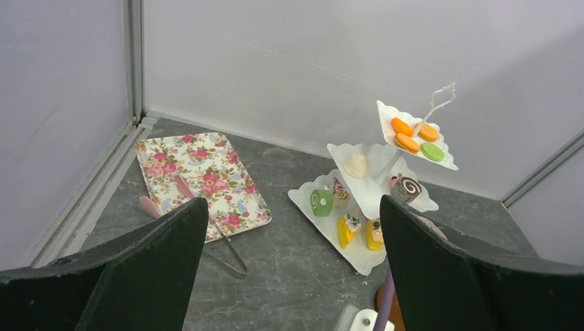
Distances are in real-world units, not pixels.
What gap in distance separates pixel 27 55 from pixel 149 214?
0.289 meters

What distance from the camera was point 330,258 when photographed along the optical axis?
61.3 centimetres

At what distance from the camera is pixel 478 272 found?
69 millimetres

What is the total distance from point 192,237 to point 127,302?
0.159 ft

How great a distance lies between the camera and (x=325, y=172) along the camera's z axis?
31.84 inches

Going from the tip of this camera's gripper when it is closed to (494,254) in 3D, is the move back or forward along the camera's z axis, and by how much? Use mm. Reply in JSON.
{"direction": "back", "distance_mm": 71}

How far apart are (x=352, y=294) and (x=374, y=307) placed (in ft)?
0.158

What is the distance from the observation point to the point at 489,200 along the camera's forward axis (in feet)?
3.199

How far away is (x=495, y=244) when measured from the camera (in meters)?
0.816

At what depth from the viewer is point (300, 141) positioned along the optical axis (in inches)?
33.62

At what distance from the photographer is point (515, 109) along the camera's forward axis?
78.8 cm

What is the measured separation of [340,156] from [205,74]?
387 mm

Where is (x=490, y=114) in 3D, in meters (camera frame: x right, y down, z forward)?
(0.523, -0.141, 0.797)

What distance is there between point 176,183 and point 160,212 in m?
0.078

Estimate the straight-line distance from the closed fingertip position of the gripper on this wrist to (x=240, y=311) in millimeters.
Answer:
409

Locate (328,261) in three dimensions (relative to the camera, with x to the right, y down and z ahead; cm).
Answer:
(6.4, 19.2, 60.7)

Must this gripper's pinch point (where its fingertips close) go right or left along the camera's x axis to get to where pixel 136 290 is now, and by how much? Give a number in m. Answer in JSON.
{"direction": "left", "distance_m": 0.043}

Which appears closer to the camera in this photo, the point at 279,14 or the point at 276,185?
the point at 279,14

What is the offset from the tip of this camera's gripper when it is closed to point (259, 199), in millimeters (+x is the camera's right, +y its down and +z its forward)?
(-80, 54, 505)

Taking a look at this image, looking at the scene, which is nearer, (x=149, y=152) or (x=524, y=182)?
(x=149, y=152)

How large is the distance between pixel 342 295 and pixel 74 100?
593 mm

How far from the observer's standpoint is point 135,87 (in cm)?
72.3

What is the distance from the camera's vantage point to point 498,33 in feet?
2.177

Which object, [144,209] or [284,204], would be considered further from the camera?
[284,204]

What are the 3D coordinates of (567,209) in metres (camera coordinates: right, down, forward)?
(0.774, 0.122, 0.842)

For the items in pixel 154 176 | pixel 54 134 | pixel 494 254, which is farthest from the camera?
pixel 154 176

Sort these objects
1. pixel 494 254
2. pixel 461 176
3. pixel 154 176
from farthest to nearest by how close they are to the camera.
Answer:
pixel 461 176 > pixel 154 176 > pixel 494 254
